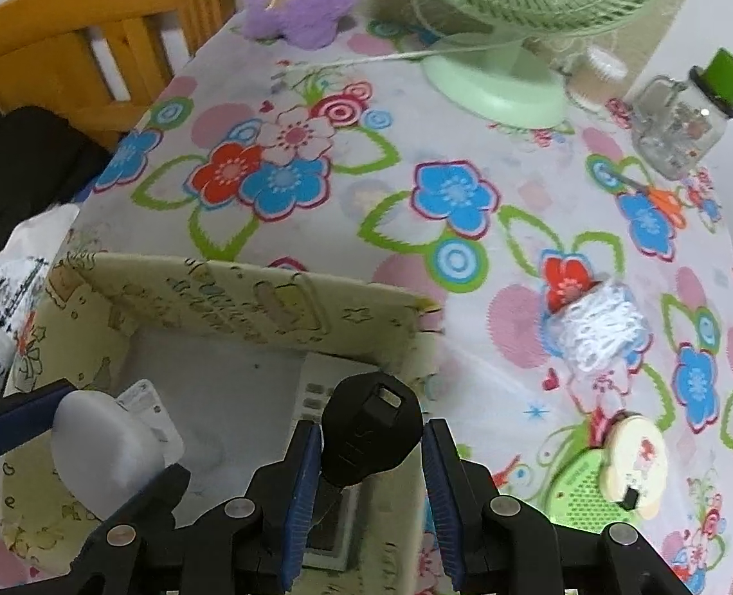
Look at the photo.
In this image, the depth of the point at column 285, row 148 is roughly 32.2 centimetres.
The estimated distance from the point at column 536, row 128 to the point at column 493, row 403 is 29.3 centimetres.
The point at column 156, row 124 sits 33.1 centimetres from the camera.
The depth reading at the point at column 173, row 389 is 22.8 centimetres.
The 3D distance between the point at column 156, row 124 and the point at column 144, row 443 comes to 34.1 centimetres.
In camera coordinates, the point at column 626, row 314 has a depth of 26.6 centimetres.
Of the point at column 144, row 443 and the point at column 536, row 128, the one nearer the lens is the point at column 144, row 443.
